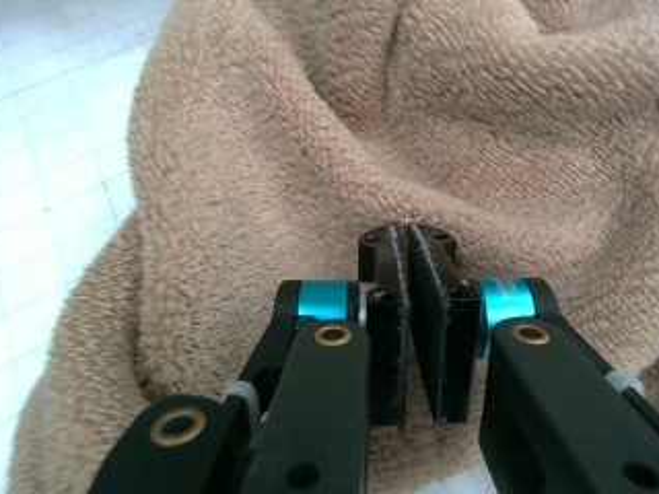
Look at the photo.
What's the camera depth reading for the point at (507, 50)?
Maybe 14cm.

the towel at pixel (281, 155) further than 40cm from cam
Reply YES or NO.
NO

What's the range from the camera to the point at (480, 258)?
12cm.

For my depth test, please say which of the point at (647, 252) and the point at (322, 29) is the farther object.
I think the point at (322, 29).

